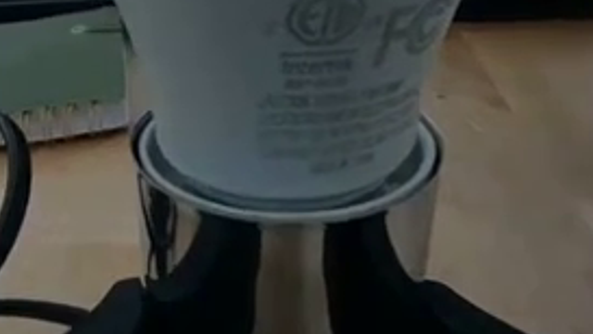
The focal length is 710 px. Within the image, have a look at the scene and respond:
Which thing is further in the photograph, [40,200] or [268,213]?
[40,200]

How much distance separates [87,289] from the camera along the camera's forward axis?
0.610 ft

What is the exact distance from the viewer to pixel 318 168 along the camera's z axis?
83 mm

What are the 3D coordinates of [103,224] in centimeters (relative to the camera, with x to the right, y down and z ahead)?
(-6.0, 1.8, 21.3)

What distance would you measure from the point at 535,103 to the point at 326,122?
224mm

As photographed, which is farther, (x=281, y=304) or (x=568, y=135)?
(x=568, y=135)

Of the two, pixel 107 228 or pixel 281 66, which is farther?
pixel 107 228

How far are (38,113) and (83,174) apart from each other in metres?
0.040

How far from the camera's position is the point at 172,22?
0.239 ft

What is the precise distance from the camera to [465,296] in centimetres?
18.4

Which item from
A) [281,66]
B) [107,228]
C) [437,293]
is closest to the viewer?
[281,66]

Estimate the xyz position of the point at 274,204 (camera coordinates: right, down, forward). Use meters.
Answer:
(-0.003, 0.005, 0.084)

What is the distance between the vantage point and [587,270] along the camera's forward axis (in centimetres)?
19.4

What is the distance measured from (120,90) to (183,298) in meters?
0.199

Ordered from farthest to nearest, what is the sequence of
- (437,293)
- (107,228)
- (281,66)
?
(107,228), (437,293), (281,66)

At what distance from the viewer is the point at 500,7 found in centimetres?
37.5

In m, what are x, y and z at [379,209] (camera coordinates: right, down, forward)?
(0.009, 0.005, 0.085)

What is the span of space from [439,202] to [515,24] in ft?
0.584

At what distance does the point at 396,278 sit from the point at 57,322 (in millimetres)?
114

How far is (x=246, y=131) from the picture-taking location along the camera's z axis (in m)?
0.080

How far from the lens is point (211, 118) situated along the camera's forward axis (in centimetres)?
8.0

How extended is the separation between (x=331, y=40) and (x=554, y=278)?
0.460ft

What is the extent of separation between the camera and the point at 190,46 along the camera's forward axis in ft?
0.243
